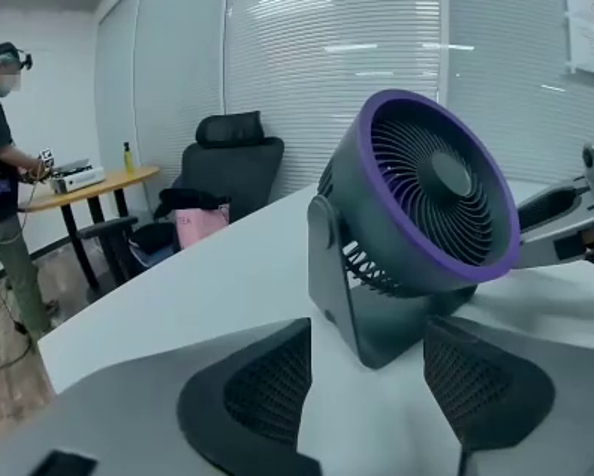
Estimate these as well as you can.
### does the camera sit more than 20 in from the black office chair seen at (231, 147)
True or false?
True

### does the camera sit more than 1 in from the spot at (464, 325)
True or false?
True

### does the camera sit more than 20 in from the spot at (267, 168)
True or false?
True

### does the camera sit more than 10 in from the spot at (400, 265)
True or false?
False

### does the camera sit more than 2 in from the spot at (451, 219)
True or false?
True

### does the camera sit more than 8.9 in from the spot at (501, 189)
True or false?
False

